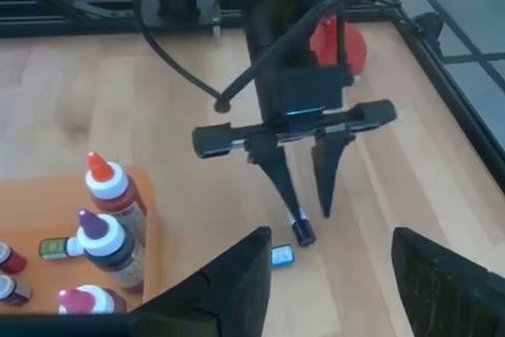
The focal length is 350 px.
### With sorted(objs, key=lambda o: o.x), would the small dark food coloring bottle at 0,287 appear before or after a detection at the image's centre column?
before

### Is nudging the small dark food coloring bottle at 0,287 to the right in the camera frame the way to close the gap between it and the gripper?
yes

